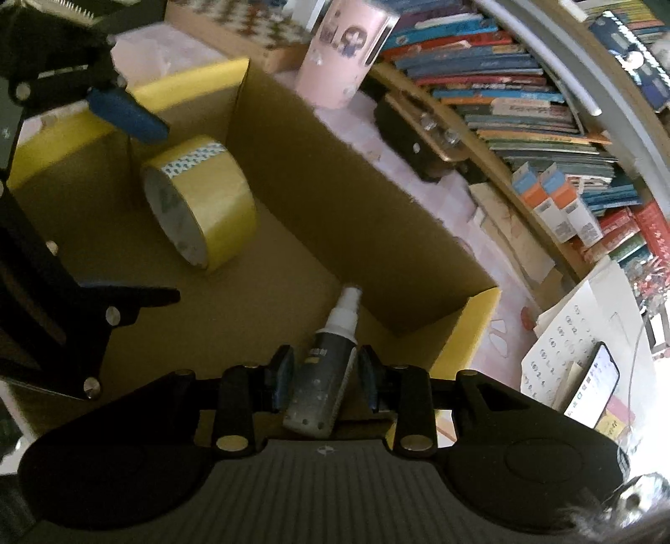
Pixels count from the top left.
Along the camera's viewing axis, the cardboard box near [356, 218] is twenty-one centimetres out.
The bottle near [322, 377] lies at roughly twenty centimetres from the camera.
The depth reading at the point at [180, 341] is twenty centimetres.
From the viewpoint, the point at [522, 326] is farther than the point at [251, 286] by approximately eleven centimetres.
